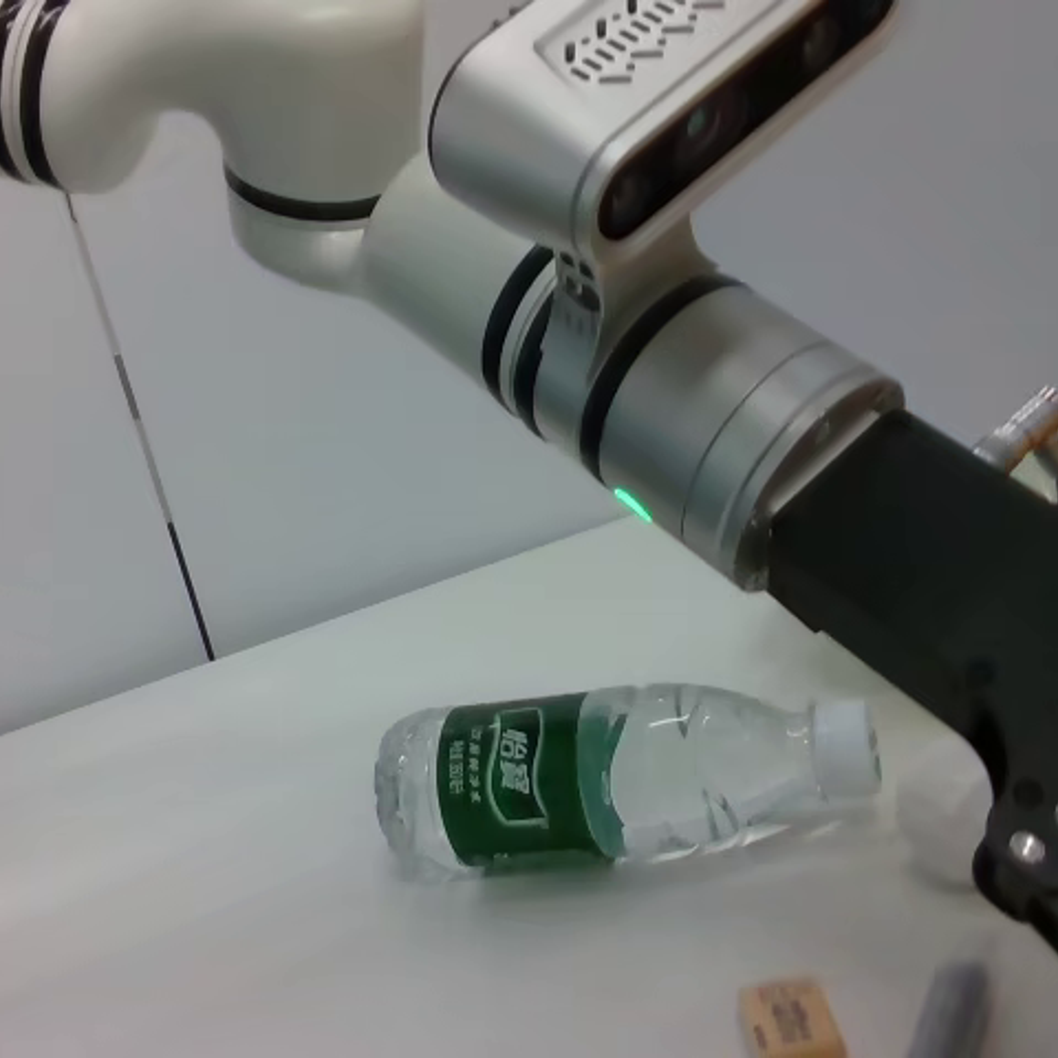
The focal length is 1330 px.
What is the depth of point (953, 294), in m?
0.752
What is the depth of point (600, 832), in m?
0.453
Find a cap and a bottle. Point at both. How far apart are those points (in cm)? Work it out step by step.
Cap: pixel (845, 739), depth ≈ 44.1 cm
Bottle: pixel (620, 772), depth ≈ 45.1 cm
Gap across the image ≈ 7.4 cm
Depth gap = 45.1 - 44.1 = 1.0 cm
Straight-line distance = √(gap across the image² + depth gap²) = √(7.4² + 1.0²) = 7.5 cm
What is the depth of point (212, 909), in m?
0.528
